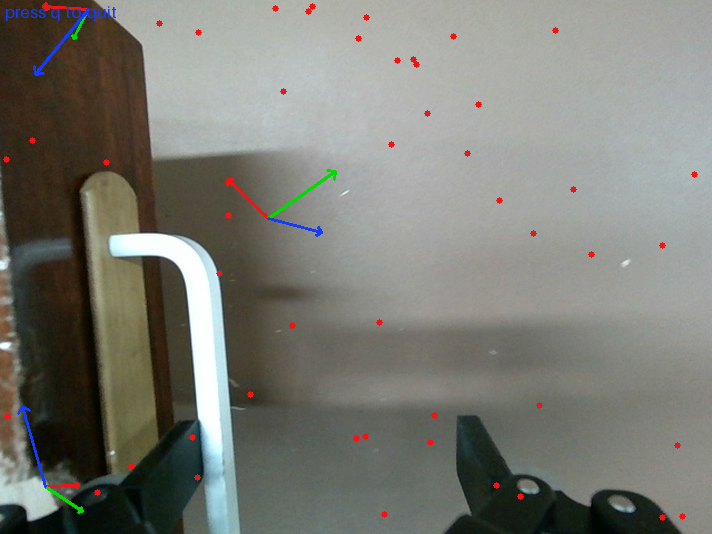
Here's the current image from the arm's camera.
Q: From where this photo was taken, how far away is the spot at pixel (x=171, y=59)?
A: Roughly 28.3 cm
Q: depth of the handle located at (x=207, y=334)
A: Roughly 14.6 cm
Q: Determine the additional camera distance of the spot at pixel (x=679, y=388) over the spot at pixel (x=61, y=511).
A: Roughly 17.9 cm
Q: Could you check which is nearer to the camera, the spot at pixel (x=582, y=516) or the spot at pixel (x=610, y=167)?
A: The spot at pixel (x=582, y=516)
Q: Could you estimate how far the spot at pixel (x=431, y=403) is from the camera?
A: Roughly 29.2 cm
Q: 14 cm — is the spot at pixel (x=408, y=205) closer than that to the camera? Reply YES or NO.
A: NO
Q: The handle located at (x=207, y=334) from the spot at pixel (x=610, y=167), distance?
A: Roughly 26.3 cm
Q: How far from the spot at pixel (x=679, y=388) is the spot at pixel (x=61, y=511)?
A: Roughly 33.6 cm
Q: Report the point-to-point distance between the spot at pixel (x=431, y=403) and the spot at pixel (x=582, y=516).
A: Roughly 19.5 cm
